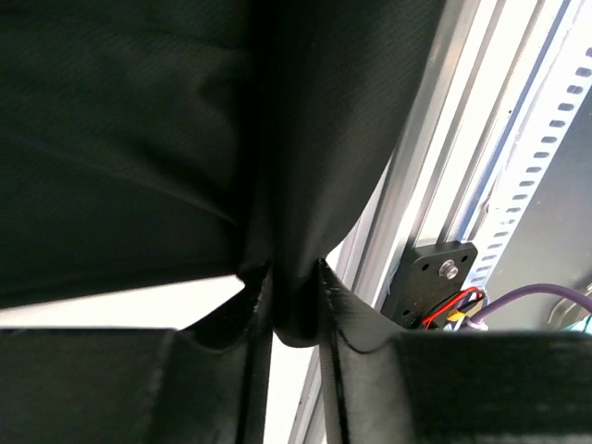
<question>So how far away from us is pixel (526, 267) in this picture, in cm?</question>
<answer>It's about 33.9cm away.</answer>
<question>Need depth of pixel (472, 310) from the camera. [cm]</question>
<answer>That's 32.3cm.</answer>
<question>the depth at pixel (334, 81), in cm?</question>
<answer>11.2cm.</answer>
<question>Which is nearer to us in this shot, pixel (283, 265) or pixel (355, 86)?</question>
<answer>Going with pixel (355, 86).</answer>
<question>Pick the farther one: pixel (146, 241) or pixel (259, 291).</question>
<answer>Pixel (146, 241) is farther.</answer>
<question>What's the distance between pixel (355, 86) and pixel (526, 267), in cm?</question>
<answer>Close to 31.4cm.</answer>
<question>Determine the distance from pixel (146, 241) to pixel (259, 291). [cm]</question>
<answer>My estimate is 6.2cm.</answer>
